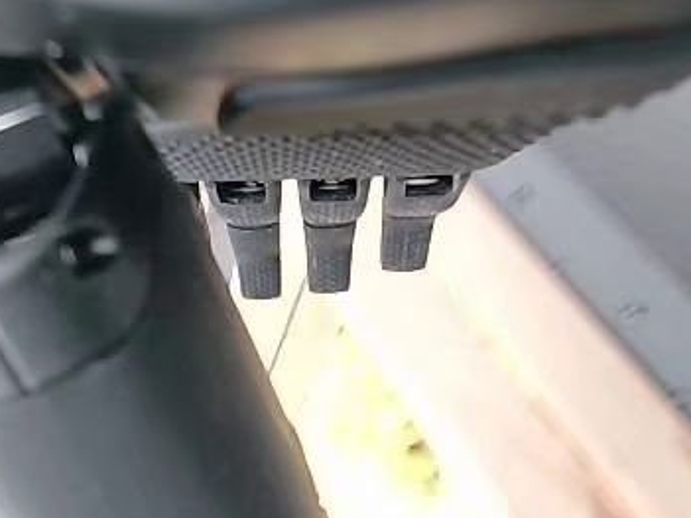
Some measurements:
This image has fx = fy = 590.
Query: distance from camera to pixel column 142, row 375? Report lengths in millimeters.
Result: 58 mm
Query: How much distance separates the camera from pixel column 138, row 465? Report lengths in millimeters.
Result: 60 mm
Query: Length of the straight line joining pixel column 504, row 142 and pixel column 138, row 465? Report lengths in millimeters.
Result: 61 mm
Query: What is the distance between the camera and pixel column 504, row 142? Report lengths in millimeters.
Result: 84 mm
